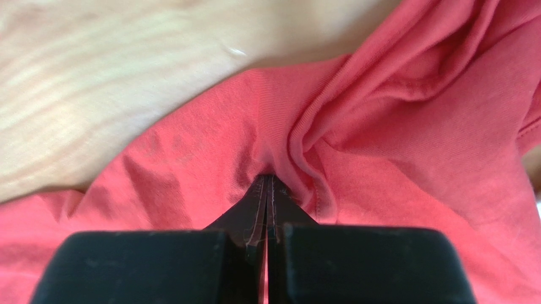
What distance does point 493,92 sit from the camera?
0.352 feet

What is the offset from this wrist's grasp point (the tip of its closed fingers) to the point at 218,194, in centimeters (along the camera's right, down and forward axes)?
(-2.6, 0.7, 0.2)

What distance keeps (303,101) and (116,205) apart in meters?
0.13

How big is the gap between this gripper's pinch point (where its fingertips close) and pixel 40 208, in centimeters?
15.1

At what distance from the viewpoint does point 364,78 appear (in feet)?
0.37

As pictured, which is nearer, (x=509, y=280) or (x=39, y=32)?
(x=39, y=32)

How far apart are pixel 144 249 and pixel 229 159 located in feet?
0.35

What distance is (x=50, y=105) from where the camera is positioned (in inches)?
5.63

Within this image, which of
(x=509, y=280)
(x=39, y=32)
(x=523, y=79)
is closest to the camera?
(x=523, y=79)

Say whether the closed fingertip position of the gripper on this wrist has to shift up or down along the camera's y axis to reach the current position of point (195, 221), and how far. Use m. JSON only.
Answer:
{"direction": "down", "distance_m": 0.025}

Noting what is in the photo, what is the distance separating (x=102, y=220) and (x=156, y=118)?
0.08m

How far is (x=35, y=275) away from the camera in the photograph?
0.20 meters

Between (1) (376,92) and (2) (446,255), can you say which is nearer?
(2) (446,255)

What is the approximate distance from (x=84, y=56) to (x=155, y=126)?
0.04m

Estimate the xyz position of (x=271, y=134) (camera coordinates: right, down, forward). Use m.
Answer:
(0.002, -0.008, 0.128)

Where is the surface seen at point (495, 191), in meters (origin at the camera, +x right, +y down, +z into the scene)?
(0.104, 0.019, 0.122)

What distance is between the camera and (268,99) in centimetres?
12.4

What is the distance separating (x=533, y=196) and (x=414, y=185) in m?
0.05

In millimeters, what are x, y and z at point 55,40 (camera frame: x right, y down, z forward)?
(-99, -52, 126)

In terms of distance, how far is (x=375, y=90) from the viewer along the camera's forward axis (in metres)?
0.12

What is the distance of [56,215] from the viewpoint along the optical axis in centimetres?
17.5

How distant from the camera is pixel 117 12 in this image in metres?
0.12

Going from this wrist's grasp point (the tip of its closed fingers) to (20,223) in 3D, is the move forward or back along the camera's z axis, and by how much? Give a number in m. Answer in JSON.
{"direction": "forward", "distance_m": 0.037}

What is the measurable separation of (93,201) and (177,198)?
54 mm

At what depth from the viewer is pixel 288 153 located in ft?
0.43

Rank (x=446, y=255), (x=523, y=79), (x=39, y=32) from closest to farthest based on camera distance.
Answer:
1. (x=446, y=255)
2. (x=523, y=79)
3. (x=39, y=32)
